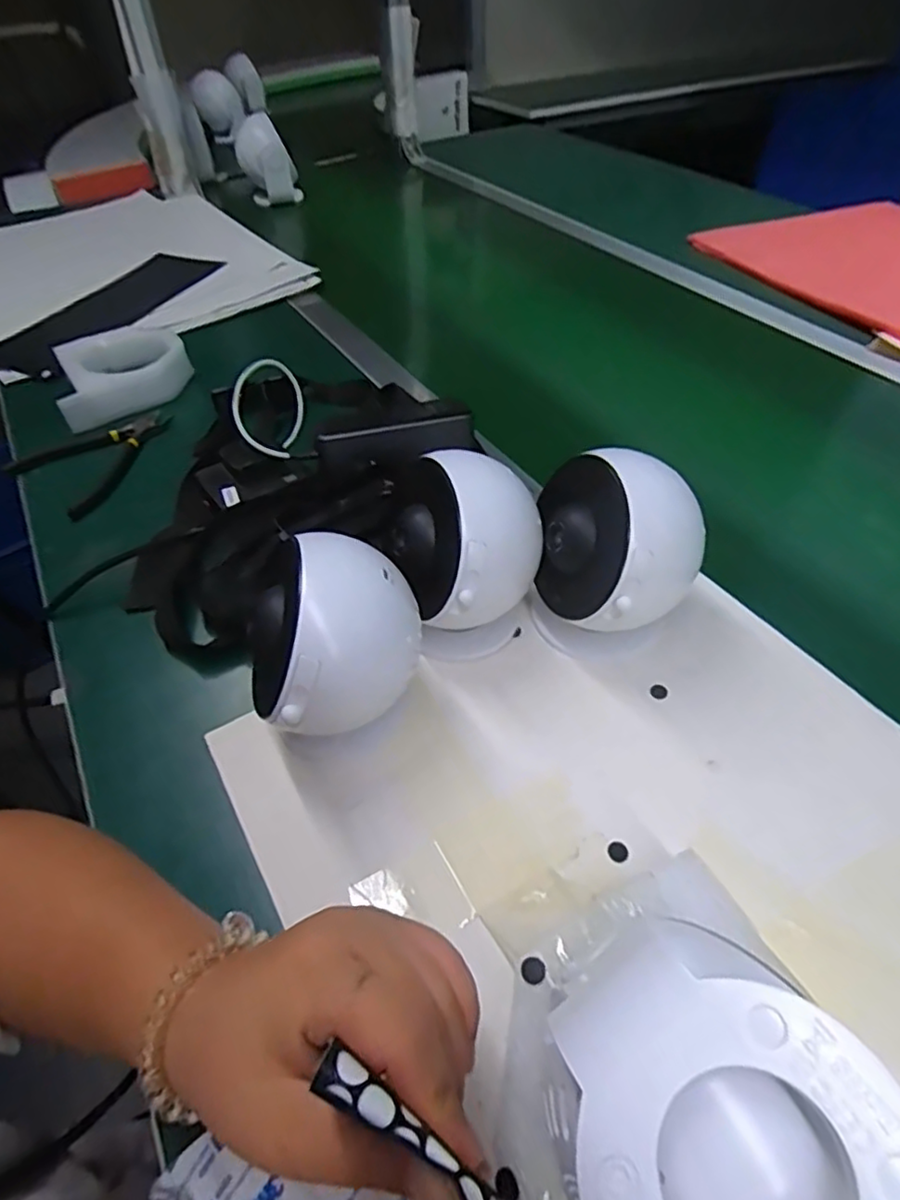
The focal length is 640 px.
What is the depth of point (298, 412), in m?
0.522
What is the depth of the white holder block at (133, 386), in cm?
66.2
